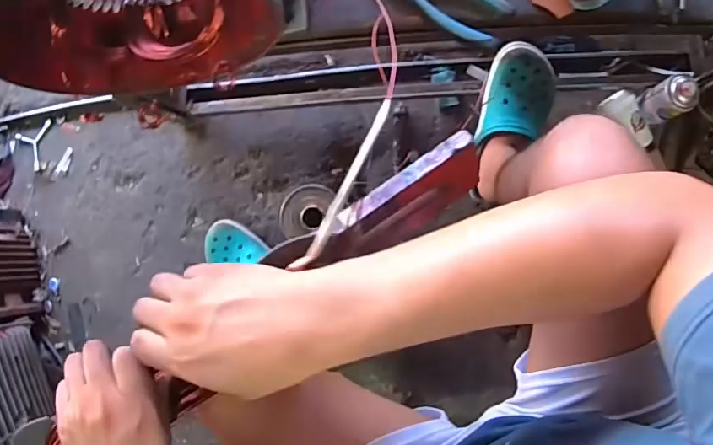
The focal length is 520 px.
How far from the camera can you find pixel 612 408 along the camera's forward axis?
0.40 metres

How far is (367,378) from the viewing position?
35.95 inches

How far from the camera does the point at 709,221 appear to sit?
0.826 feet

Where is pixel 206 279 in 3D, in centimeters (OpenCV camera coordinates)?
(-9.8, 3.9, 32.7)

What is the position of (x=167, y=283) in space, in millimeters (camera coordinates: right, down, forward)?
(-131, 45, 340)

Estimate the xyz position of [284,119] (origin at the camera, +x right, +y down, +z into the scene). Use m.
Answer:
(-0.134, -0.185, 0.936)

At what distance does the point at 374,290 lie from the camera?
285 mm

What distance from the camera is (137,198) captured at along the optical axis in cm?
97.5

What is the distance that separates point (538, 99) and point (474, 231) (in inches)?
22.35

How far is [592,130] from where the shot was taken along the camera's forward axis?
381 millimetres

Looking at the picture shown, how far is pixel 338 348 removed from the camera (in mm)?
298

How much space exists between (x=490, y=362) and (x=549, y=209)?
0.65m

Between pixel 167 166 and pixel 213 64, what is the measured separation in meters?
0.51

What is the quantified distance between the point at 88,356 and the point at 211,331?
11.2 centimetres

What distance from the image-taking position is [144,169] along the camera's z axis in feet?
3.21

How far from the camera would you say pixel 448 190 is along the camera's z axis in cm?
39.9
